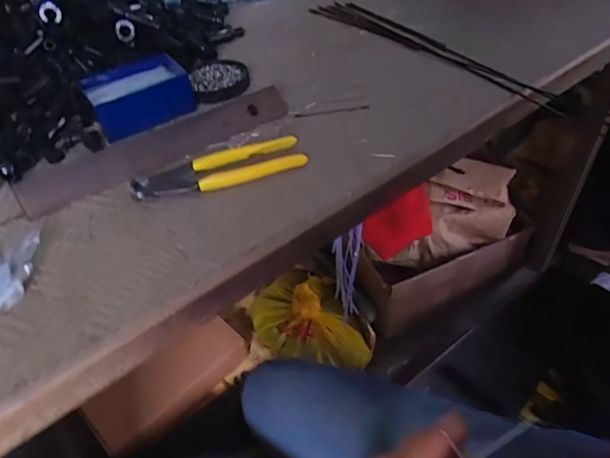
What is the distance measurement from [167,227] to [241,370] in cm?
83.1

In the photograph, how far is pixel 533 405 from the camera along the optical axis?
3.461 feet

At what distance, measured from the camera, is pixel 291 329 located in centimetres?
114.0

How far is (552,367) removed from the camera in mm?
1110

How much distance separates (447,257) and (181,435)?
0.773 m

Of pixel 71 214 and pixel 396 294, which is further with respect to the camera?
pixel 396 294

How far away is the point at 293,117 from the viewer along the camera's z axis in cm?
51.3

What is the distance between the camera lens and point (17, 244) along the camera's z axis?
36.4 centimetres

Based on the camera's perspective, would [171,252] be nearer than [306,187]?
Yes

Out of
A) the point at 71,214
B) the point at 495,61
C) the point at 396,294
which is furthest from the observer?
the point at 495,61

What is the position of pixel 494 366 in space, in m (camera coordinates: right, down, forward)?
(0.467, 0.339, 1.119)

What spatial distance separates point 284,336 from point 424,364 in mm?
361

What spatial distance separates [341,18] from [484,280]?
0.739 metres

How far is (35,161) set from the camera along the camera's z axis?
481mm

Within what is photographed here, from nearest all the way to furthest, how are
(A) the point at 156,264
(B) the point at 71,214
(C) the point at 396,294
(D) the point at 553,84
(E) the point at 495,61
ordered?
1. (A) the point at 156,264
2. (B) the point at 71,214
3. (D) the point at 553,84
4. (C) the point at 396,294
5. (E) the point at 495,61

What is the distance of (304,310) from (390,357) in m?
0.251

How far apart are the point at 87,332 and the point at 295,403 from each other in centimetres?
23.5

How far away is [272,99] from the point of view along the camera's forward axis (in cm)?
51.7

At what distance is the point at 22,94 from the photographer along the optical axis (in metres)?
0.544

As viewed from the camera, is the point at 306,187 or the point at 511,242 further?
the point at 511,242

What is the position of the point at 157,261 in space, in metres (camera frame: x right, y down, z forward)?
(-0.121, 0.027, 0.370)

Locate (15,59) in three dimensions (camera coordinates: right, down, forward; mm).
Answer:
(-363, -213, 568)

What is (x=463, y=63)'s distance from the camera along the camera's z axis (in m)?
0.569
